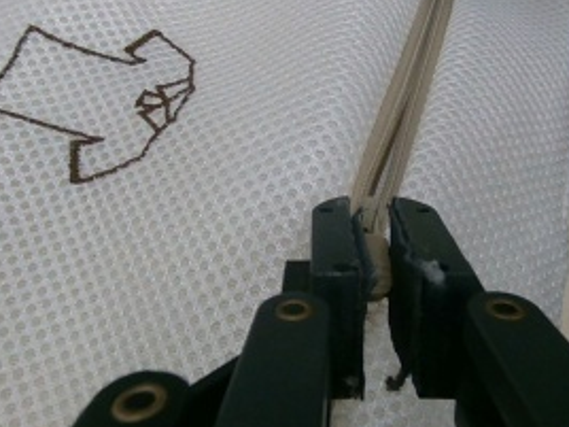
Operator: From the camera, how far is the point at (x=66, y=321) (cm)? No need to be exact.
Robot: 13 centimetres.
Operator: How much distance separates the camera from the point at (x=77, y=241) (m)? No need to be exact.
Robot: 0.14 metres.
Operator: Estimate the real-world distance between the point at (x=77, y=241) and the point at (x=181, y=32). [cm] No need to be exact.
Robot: 9 centimetres.
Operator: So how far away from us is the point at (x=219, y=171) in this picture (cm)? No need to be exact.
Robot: 15 centimetres.
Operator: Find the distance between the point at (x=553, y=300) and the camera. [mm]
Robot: 142 millimetres.
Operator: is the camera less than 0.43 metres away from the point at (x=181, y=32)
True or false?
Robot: True.
